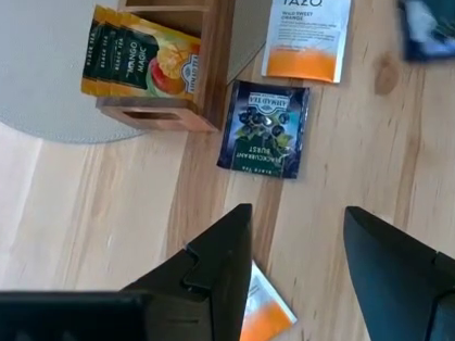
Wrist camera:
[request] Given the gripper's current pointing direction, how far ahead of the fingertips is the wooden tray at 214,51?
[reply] About 19 centimetres.
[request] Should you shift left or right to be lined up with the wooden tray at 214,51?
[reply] Left.
